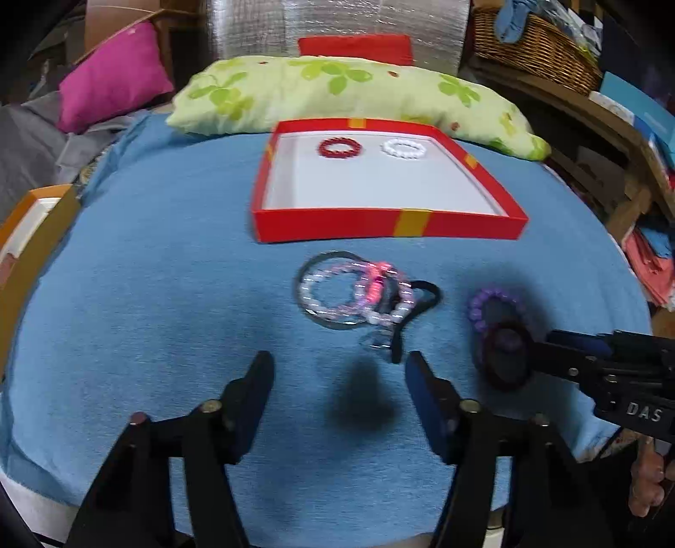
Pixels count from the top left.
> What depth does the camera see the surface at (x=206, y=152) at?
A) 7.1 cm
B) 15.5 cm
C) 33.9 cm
C
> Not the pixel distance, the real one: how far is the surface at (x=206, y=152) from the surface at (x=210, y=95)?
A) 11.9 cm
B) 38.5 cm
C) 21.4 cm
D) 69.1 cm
A
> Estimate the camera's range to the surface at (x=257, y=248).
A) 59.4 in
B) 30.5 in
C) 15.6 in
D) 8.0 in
D
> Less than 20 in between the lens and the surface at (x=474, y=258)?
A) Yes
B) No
A
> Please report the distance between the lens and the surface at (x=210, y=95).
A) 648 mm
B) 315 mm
B
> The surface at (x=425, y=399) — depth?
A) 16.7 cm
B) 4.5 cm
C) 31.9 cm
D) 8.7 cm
D
